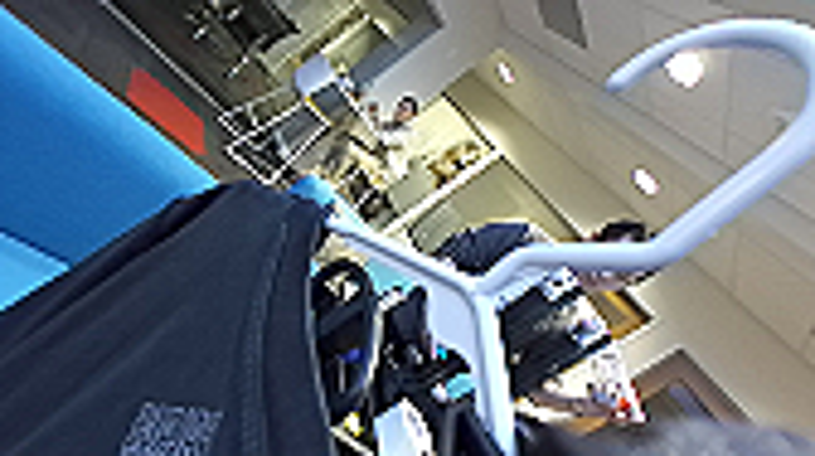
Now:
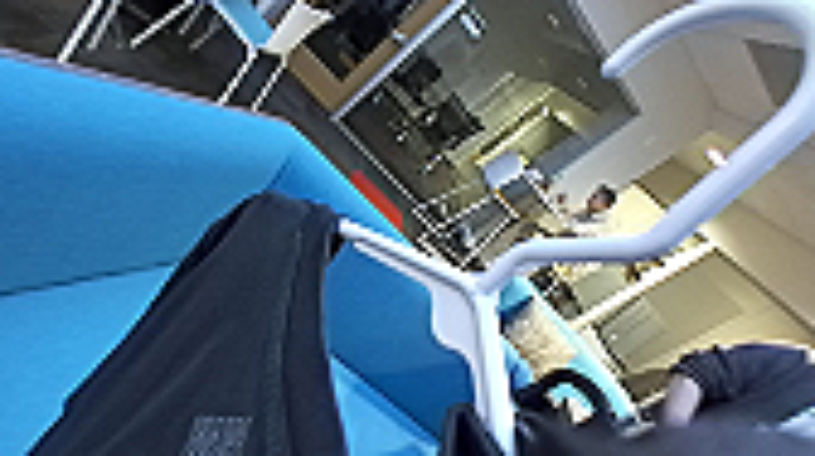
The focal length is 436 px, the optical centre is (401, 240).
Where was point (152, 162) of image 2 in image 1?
out of view
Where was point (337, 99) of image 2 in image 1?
out of view
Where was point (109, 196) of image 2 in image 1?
out of view
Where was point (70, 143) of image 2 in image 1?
out of view
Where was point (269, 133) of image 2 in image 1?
out of view
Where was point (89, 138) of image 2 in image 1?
out of view
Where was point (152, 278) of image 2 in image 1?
out of view
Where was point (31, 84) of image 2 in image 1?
out of view
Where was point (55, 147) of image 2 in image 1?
out of view
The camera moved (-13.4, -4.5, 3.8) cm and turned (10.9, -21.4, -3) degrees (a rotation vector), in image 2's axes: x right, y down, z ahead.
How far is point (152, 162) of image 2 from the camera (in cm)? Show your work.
Same point in image 1: out of view, so can't triangulate
Depth by eye ≈ 61.5 cm
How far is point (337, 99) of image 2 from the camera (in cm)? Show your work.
Same point in image 1: out of view, so can't triangulate
Depth by eye ≈ 335.0 cm
